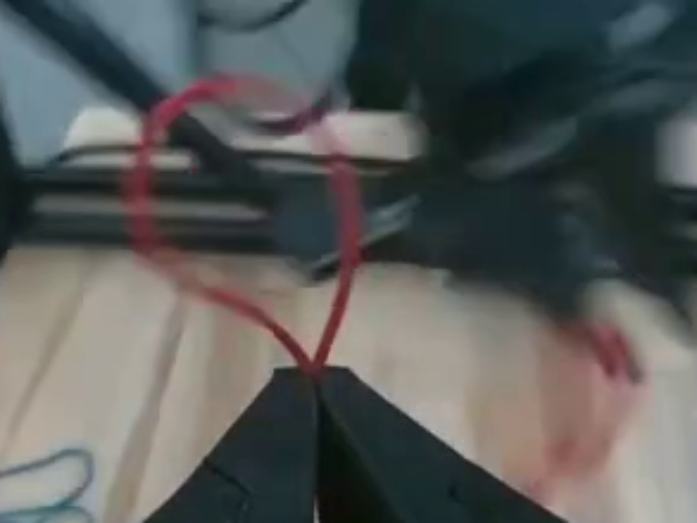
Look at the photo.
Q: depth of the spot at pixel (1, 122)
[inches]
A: 19.1 inches.
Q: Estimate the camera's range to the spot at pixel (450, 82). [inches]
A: 9.7 inches.
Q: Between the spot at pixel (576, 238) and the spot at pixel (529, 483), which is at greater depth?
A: The spot at pixel (529, 483).
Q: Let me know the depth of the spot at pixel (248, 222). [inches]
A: 21.4 inches.
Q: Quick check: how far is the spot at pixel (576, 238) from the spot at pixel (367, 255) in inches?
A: 11.3 inches.
